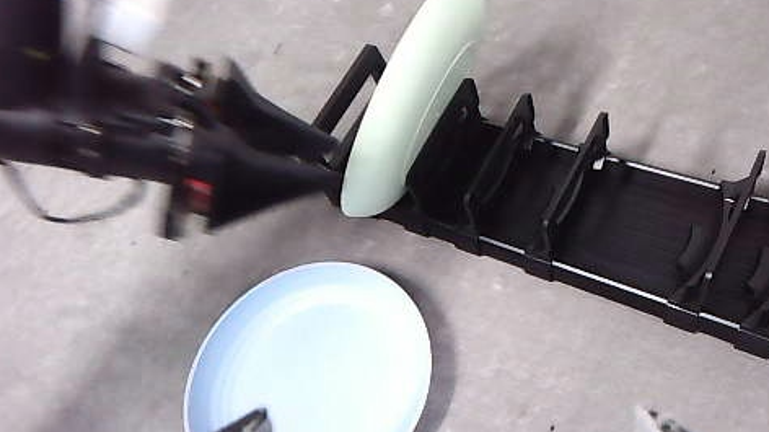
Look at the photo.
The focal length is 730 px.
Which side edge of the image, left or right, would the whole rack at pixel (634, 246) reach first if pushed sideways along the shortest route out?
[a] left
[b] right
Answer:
[b] right
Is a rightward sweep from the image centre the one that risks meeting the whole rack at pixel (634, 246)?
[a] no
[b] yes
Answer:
[b] yes
